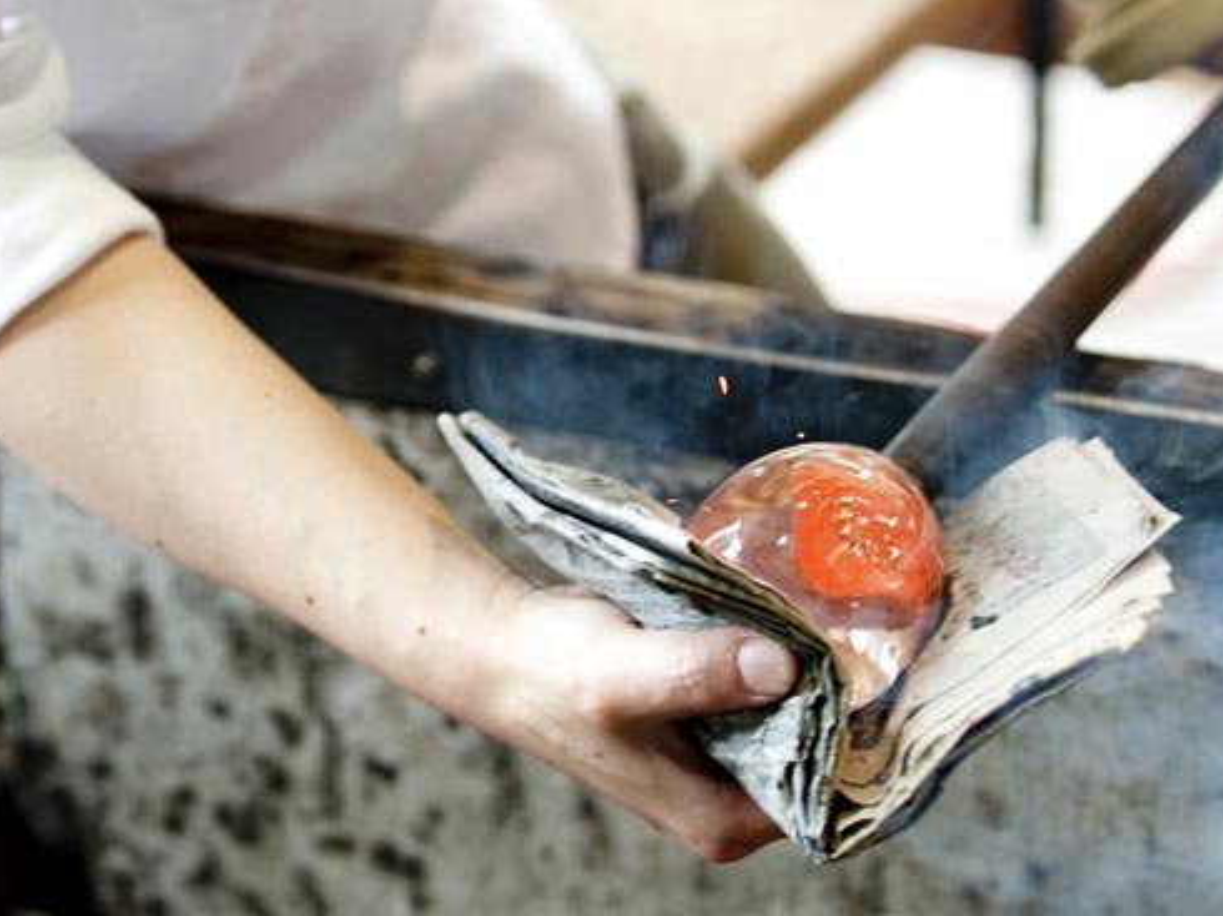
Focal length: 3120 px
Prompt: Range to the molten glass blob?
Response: 101.8 cm

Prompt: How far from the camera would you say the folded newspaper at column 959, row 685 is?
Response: 99.5 cm

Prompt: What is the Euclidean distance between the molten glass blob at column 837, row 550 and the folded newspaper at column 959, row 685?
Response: 6.1 cm

